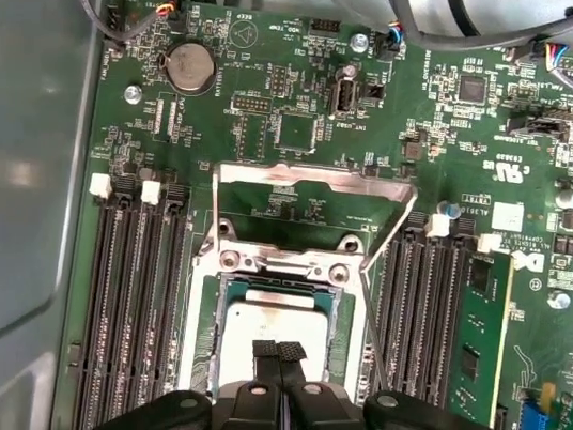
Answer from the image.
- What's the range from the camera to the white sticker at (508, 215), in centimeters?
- 18.2 centimeters
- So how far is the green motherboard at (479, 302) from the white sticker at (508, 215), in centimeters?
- 4.3 centimeters
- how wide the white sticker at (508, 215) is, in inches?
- 0.5 inches
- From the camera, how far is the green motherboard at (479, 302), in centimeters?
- 16.4 centimeters
